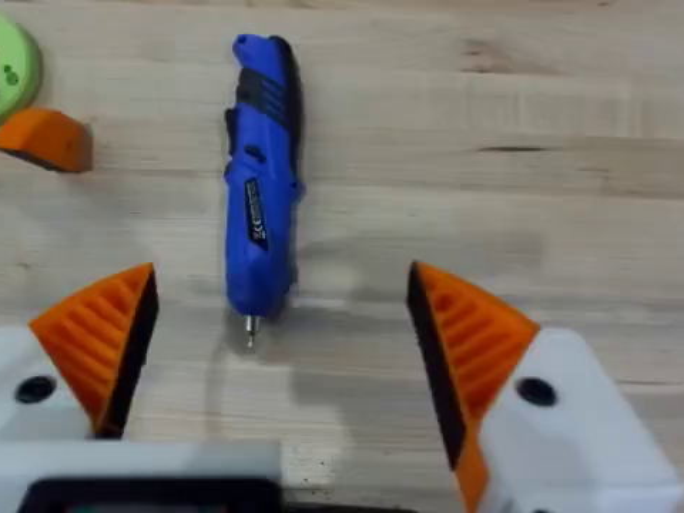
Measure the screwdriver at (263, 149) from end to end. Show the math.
Actual span ≈ 20.0 cm
Edges: (263, 36), (263, 317)
Span in the image = 317 - 36 = 281 px
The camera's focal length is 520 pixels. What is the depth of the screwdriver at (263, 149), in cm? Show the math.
Distance = focal length · actual span / span in the image = 520 · 20.0 / 281 = 37.0 cm
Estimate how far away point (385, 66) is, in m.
0.403
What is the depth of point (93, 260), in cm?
40.9
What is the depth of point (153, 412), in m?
0.404
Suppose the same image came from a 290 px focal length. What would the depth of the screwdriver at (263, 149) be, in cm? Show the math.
Distance = focal length · actual span / span in the image = 290 · 20.0 / 281 = 20.6 cm
